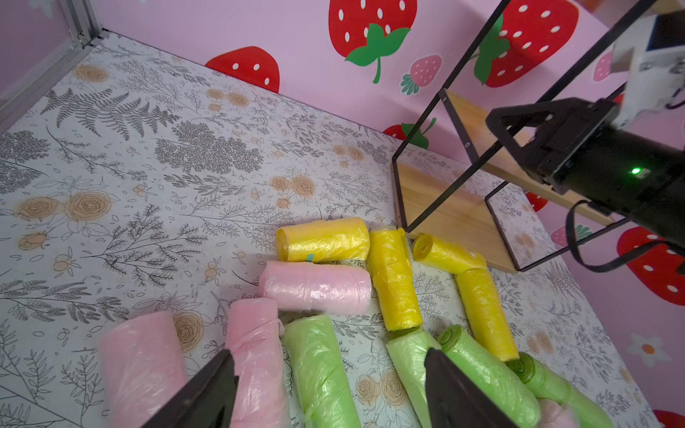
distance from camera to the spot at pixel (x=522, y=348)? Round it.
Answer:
42 cm
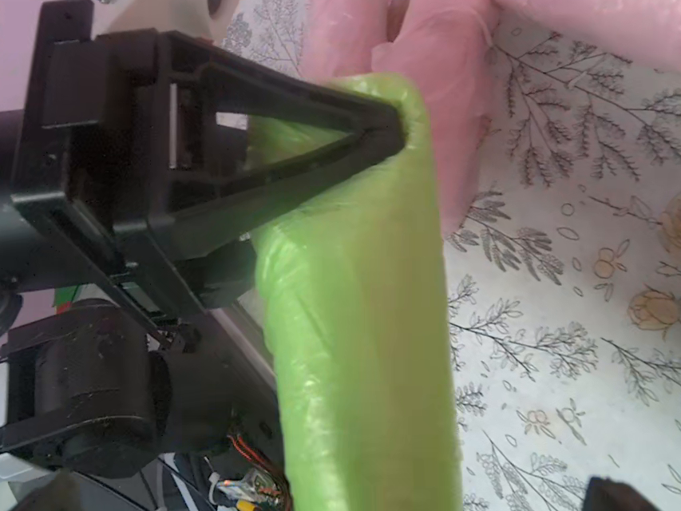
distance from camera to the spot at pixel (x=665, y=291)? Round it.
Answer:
24 cm
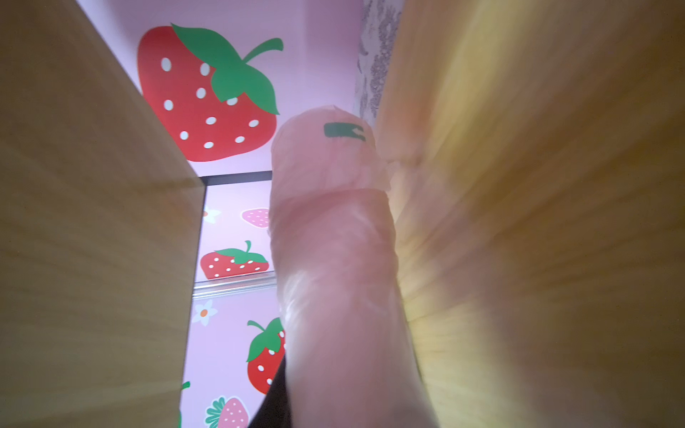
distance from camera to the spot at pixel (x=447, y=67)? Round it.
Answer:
10 cm
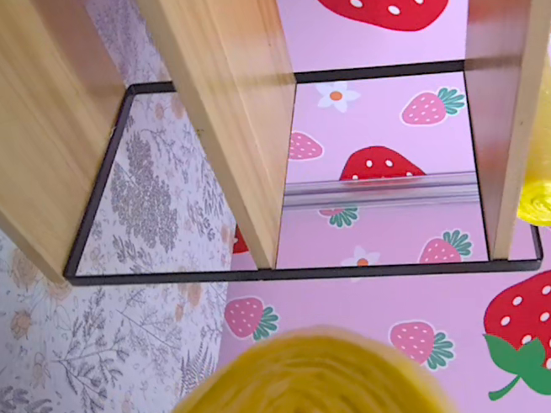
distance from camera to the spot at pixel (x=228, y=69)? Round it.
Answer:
33 cm
